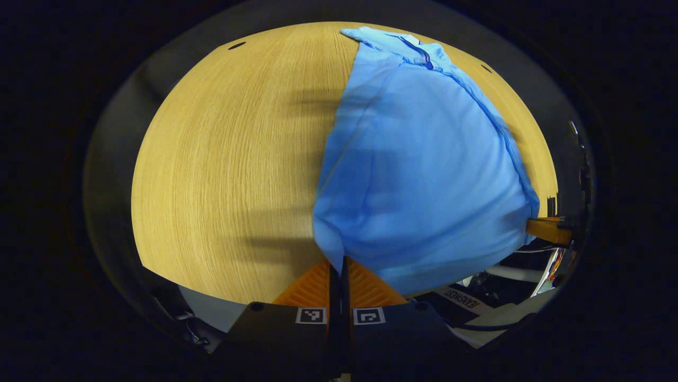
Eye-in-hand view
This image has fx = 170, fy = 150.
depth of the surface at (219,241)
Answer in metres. 0.143 m.
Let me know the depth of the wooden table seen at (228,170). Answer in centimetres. 15.3 cm.
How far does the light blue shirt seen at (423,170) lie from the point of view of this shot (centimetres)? 15.8 cm.
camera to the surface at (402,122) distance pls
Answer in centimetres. 16.2 cm.
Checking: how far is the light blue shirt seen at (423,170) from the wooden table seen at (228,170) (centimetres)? 20.6 cm.
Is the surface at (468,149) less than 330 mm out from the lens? Yes.
